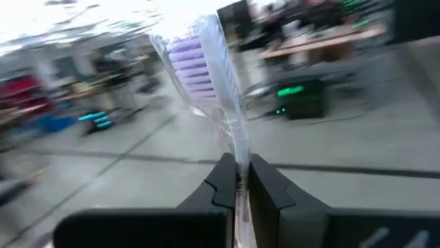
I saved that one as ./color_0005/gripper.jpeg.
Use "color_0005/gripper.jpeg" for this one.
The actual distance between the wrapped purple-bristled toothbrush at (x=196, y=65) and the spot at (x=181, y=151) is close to 2.91 m.
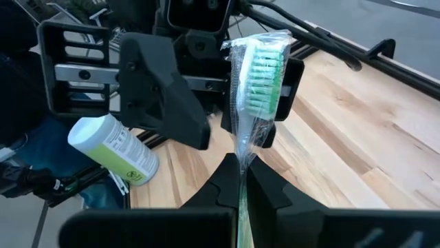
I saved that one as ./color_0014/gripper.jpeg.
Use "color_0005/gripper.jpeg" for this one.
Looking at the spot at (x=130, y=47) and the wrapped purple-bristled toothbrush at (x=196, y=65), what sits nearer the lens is the wrapped purple-bristled toothbrush at (x=196, y=65).
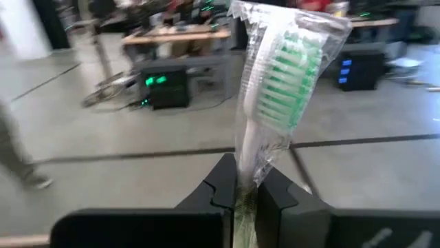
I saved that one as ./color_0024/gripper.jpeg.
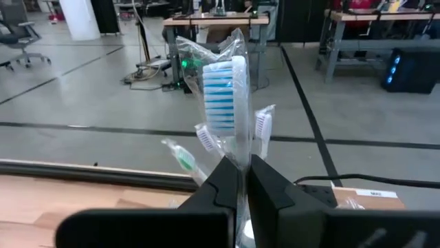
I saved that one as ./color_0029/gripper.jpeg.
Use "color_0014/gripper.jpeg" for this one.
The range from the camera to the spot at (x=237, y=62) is 0.09 m.
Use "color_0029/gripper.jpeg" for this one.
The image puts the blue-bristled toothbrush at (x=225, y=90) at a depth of 0.08 m.
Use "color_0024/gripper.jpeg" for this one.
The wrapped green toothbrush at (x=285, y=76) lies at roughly 0.07 m from the camera.
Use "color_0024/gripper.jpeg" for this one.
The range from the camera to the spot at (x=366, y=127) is 2.25 m.
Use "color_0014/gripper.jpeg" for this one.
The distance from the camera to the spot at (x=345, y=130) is 0.49 m.
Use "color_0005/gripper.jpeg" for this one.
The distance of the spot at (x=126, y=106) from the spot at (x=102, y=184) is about 2.58 m.
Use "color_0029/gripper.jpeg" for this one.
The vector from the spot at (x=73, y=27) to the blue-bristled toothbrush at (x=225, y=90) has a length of 6.38 m.
